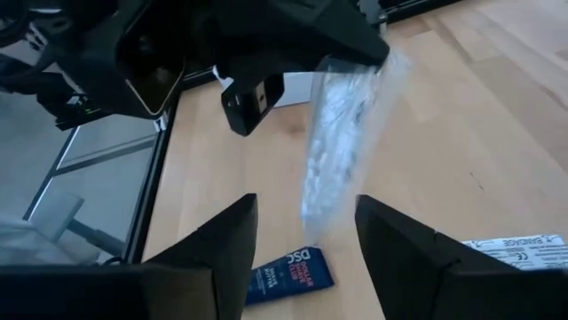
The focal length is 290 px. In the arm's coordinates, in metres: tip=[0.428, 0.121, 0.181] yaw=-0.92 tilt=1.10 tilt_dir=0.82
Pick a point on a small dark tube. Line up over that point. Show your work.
Small dark tube: at (296, 275)
Spot straight below the gripper: (366, 319)
Offset right in the picture ≈ -0.057 m
Offset up in the picture ≈ 0.039 m
Picture right, in the arm's axes = (cos(yaw), sin(yaw)) = (cos(-0.92), sin(-0.92)) = (0.606, -0.796)
Picture up, in the arm's axes = (-sin(yaw), cos(yaw)) = (0.796, 0.606)
Move = offset right × picture right + offset up × picture up = -0.057 × (0.606, -0.796) + 0.039 × (0.796, 0.606) = (-0.003, 0.069) m
Goal = tip + move = (0.428, 0.121) + (-0.003, 0.069) = (0.425, 0.190) m
Length of the move = √((-0.003)² + 0.069²) = 0.069 m
Lined up to begin with (within 0.02 m)? 0.069 ≥ 0.02, so no
